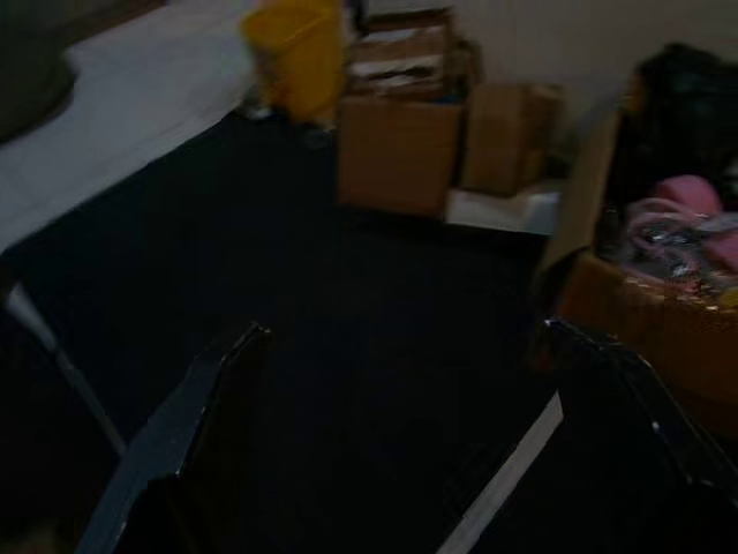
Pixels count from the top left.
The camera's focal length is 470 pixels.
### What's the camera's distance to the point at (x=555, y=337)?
I'd say 10.7 cm.

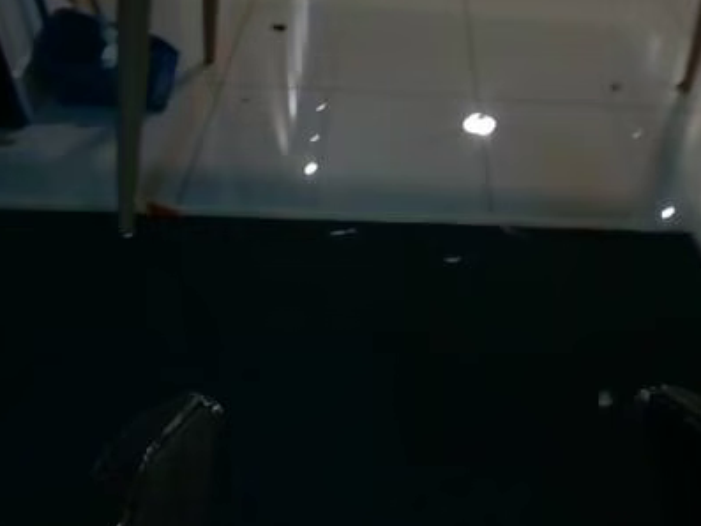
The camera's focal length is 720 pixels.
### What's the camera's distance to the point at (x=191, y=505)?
I'd say 9.4 cm.

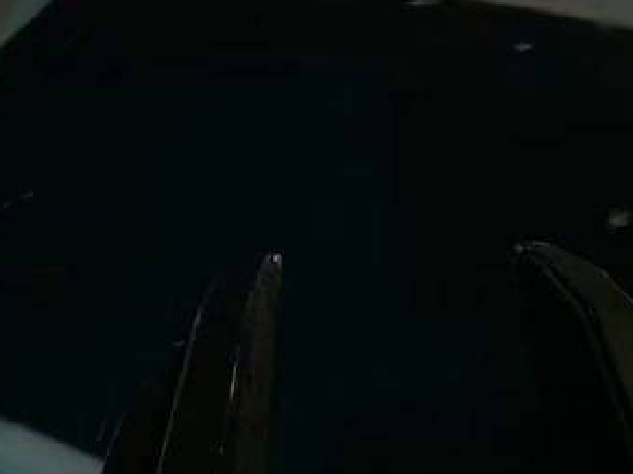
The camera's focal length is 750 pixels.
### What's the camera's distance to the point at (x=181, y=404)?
I'd say 7.8 cm.

